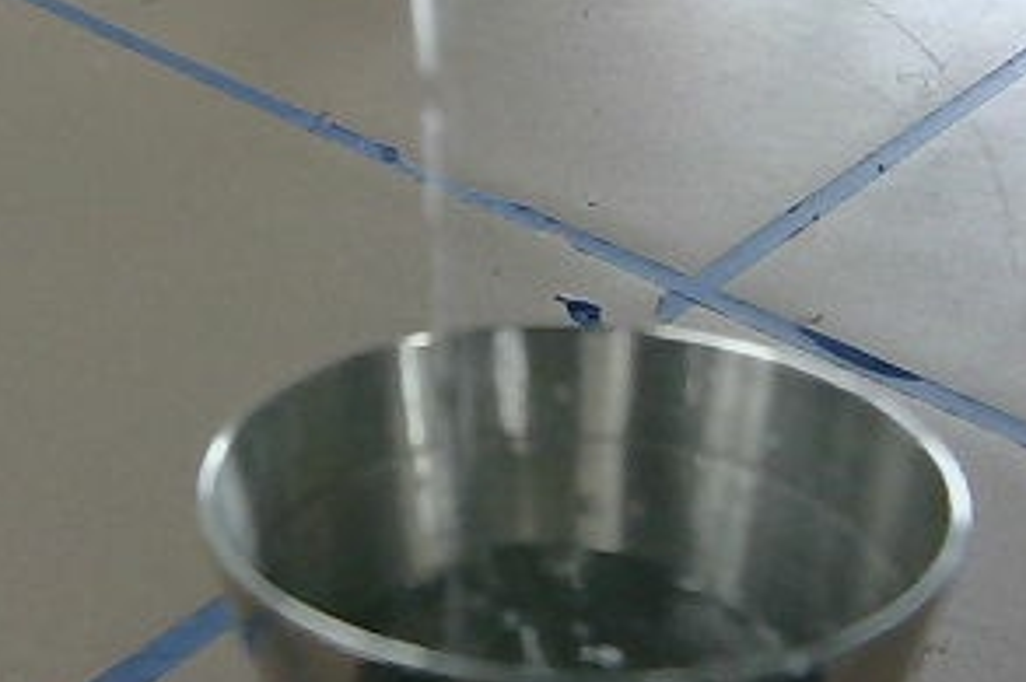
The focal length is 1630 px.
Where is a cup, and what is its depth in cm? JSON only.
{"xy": [586, 596], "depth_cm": 15.3}
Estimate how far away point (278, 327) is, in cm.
49.6
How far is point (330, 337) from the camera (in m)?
0.492
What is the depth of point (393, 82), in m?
0.653
